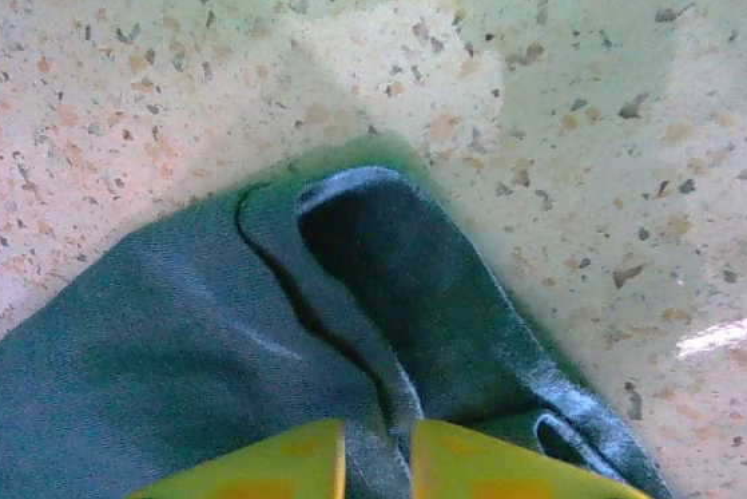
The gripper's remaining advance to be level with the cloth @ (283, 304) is 1.6cm.
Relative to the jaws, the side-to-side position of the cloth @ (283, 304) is 1.7cm left.
